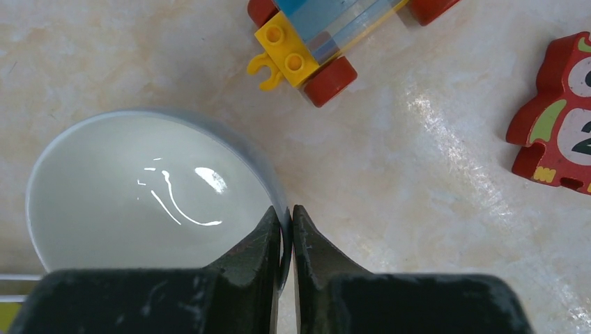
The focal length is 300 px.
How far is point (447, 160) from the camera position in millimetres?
169

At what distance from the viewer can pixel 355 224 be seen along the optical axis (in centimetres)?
18.5

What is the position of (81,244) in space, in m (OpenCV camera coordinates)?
(-0.107, 0.038, 0.149)

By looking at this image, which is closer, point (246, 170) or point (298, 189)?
point (246, 170)

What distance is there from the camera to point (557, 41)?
0.143 m

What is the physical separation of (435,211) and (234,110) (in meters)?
0.133

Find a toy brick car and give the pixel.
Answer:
(327,30)

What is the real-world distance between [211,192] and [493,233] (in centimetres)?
16.6

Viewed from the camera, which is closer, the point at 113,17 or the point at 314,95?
the point at 314,95

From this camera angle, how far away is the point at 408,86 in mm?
164

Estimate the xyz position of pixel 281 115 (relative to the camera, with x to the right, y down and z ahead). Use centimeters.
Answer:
(-0.9, -3.1, 17.7)

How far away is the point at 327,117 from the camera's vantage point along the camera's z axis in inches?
6.83

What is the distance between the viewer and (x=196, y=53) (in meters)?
0.177

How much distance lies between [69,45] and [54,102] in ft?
0.129

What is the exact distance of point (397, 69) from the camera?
0.163 meters

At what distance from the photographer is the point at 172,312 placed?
0.031m

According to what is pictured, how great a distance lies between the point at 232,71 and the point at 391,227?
13.3 cm

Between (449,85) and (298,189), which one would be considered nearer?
(449,85)
